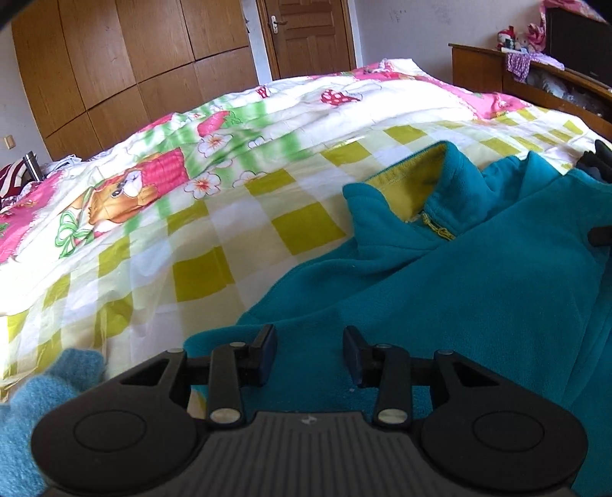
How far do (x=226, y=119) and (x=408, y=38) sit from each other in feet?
7.419

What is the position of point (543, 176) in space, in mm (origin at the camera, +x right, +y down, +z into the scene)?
(295, -111, 253)

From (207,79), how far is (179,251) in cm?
196.8

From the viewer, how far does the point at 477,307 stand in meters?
0.159

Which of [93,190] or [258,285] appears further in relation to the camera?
[93,190]

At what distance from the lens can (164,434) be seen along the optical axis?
0.049 metres

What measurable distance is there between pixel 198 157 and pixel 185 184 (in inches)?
2.63

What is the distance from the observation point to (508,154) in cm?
32.5

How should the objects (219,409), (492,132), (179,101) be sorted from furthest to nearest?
(179,101)
(492,132)
(219,409)

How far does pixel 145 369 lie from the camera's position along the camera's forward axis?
0.078m

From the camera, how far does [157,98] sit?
5.079ft

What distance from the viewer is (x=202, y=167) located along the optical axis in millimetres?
401

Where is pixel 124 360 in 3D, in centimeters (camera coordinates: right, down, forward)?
(-15.2, 7.9, 19.1)

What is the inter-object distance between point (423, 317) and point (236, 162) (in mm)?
343

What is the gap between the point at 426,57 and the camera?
1.730 metres

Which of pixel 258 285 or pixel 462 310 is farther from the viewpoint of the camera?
pixel 258 285

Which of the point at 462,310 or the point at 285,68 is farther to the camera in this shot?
the point at 285,68

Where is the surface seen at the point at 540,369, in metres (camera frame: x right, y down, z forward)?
(0.142, 0.064, 0.122)

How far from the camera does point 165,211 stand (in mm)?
341

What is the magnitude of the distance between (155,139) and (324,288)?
66.1cm

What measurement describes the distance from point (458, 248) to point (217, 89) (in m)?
2.119

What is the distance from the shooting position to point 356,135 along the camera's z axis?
1.284ft

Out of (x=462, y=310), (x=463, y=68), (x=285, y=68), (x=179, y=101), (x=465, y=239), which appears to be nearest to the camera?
(x=462, y=310)
